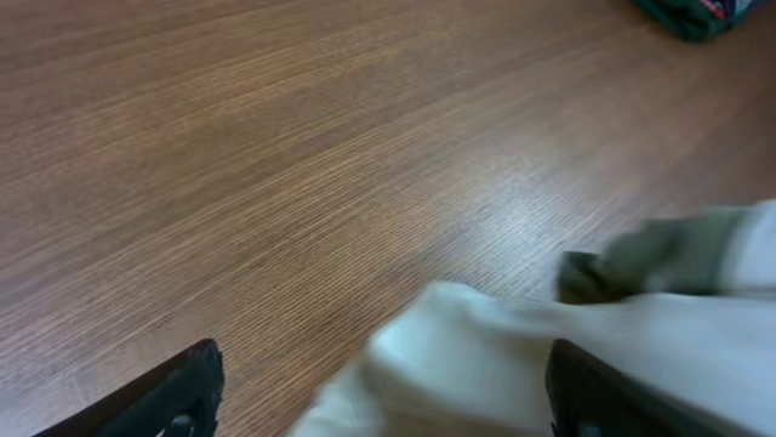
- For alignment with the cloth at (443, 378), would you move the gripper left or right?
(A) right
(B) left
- (A) right
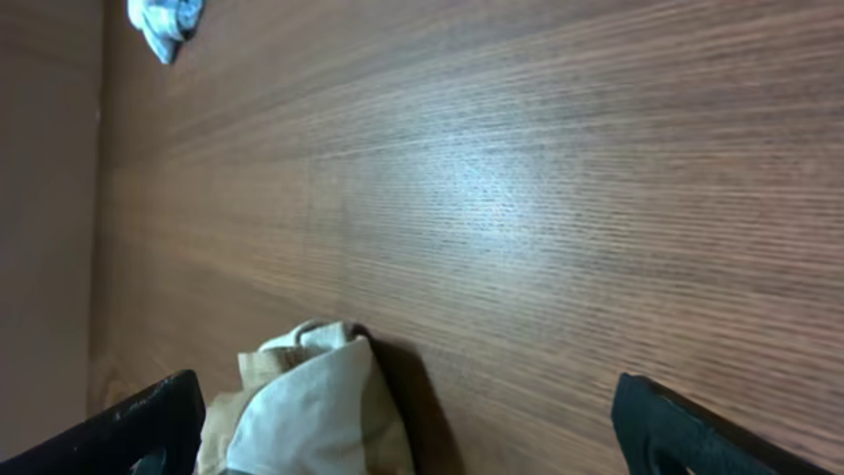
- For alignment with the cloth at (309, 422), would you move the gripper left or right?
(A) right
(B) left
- (B) left
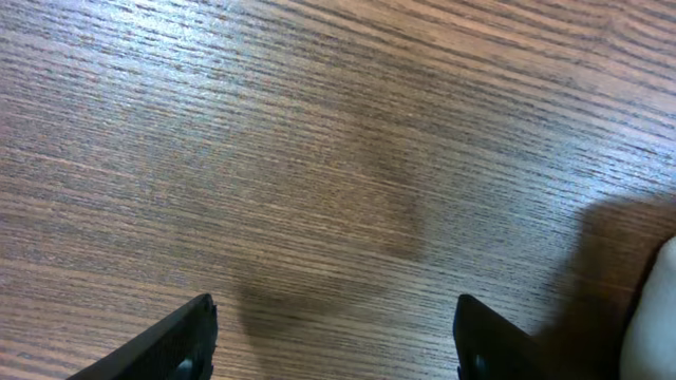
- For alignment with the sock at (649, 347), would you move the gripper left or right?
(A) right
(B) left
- (A) right
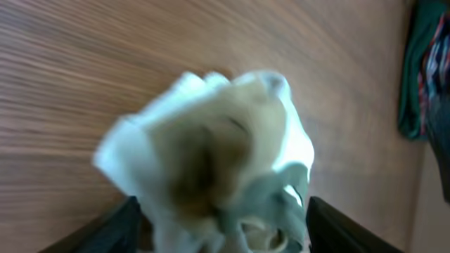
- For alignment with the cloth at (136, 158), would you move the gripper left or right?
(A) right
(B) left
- (B) left
